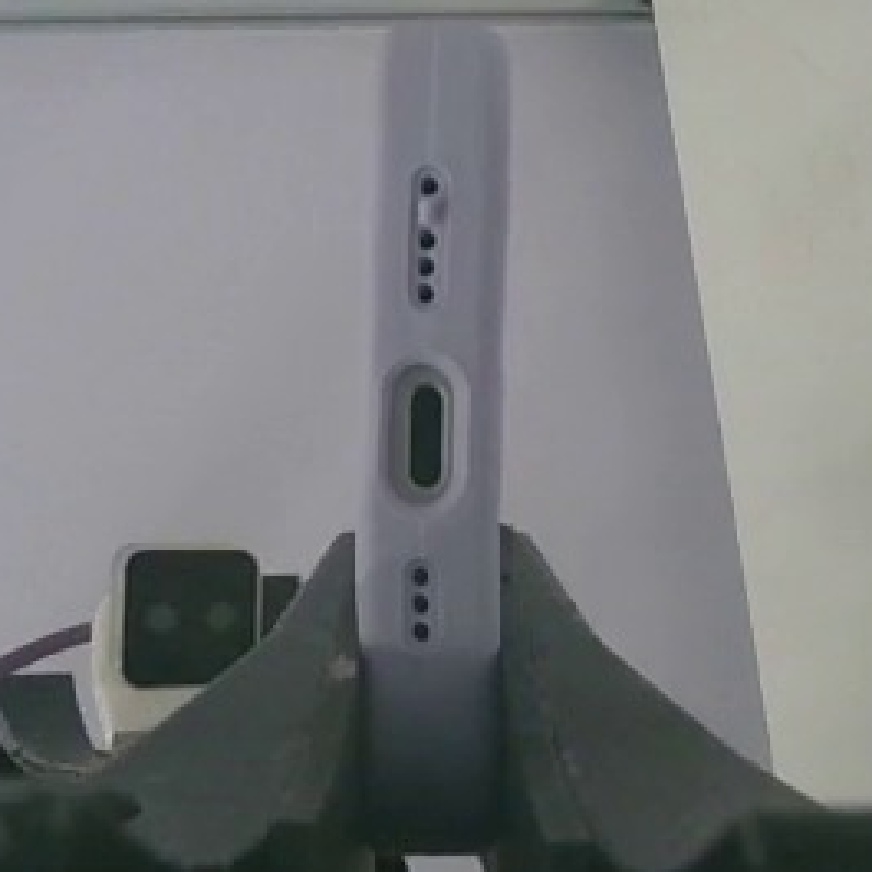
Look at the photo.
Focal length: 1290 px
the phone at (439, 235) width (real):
1.1cm.
